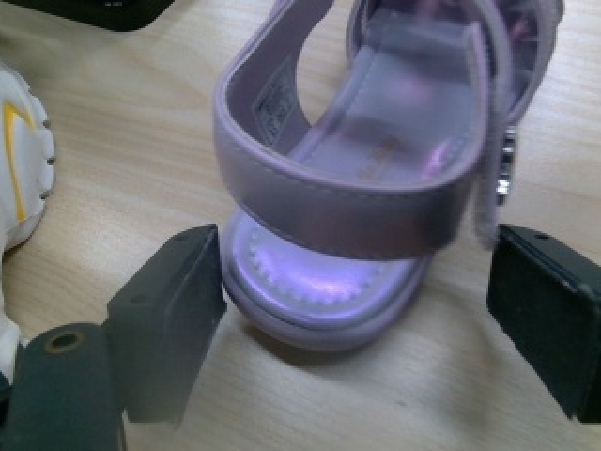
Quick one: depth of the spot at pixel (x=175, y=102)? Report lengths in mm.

About 161 mm

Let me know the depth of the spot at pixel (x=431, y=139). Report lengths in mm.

About 124 mm

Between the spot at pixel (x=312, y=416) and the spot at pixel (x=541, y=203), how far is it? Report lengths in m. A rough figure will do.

About 0.10 m

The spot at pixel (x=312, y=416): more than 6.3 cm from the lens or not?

Yes

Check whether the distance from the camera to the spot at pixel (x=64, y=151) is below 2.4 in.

No

